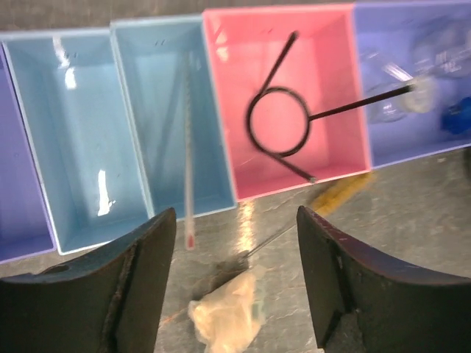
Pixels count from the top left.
Query: Suppose someone nudged the thin rod at <188, 147> closer to the gripper. In the camera's view, would it shift right or left?
[A] right [B] left
Result: [A]
Query: To centre the light-blue bin at <158, 111> in the photo, should the light-blue bin at <158, 111> be slid left or right, as seen from the camera?
[A] right [B] left
Result: [A]
Query: Viewed in portrait after a clockwise quarter-turn, does the pink bin at <331, 88> lie toward the bottom or top?
[A] bottom [B] top
Result: [A]
